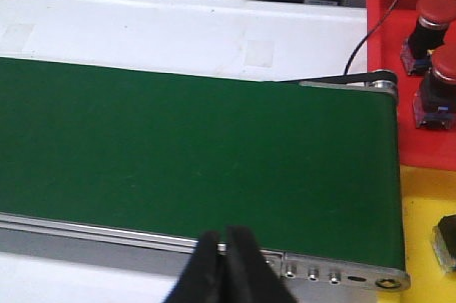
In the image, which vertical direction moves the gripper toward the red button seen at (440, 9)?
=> up
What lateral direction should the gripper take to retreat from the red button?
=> left
